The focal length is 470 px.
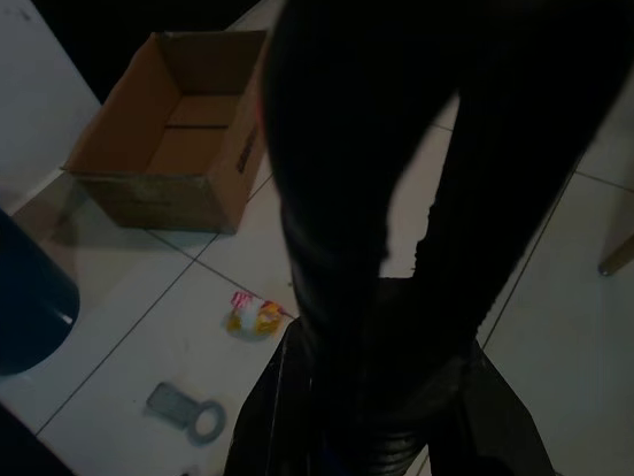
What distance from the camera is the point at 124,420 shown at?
0.800 meters

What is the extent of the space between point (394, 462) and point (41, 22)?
3.509 ft

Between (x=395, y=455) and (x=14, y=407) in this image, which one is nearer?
(x=395, y=455)

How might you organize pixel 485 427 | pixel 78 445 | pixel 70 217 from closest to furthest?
pixel 485 427 → pixel 78 445 → pixel 70 217

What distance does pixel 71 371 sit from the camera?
0.866 metres

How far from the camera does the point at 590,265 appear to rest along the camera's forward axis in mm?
829

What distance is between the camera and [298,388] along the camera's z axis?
74 millimetres

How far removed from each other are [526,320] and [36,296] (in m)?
0.861

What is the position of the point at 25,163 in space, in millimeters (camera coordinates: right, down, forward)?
(-601, -153, 969)

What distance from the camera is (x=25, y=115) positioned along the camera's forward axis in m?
0.931

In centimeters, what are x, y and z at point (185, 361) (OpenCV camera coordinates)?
(-23.7, 22.3, 84.0)

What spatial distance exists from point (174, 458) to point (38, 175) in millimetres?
656

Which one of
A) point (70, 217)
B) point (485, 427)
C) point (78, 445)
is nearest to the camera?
point (485, 427)

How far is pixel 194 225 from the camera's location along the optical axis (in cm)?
97.6

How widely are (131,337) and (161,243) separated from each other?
21.0 centimetres

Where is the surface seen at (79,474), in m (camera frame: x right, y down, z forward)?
(-0.388, 0.386, 0.765)

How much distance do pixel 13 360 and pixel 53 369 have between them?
0.220ft

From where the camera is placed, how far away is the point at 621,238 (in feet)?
2.783

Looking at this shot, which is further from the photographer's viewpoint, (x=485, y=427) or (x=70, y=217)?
(x=70, y=217)

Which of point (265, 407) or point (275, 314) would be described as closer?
point (265, 407)

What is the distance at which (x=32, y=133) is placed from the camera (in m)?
0.955

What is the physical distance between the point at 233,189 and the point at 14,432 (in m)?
0.581

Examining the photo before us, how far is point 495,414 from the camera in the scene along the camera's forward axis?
0.070m
